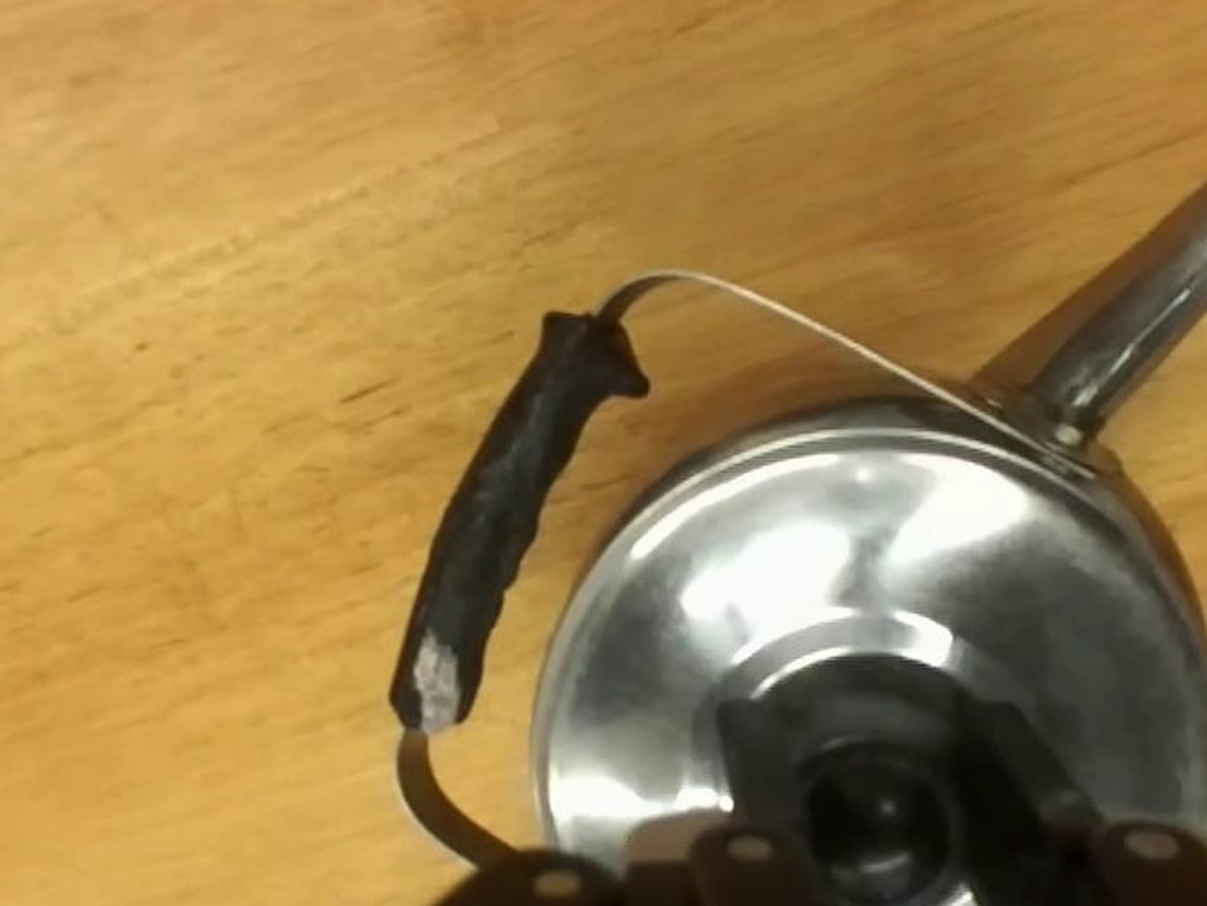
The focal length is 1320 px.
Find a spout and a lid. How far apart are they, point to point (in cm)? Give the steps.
Spout: pixel (1076, 365), depth ≈ 18.2 cm
Lid: pixel (859, 536), depth ≈ 17.6 cm
Offset across the image ≈ 3.9 cm
Depth offset = 18.2 - 17.6 = 0.6 cm
Distance = √(offset across the image² + depth offset²) = √(3.9² + 0.6²) = 3.9 cm
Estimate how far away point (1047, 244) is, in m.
0.259
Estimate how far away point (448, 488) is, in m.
0.281
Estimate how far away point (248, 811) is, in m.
0.305
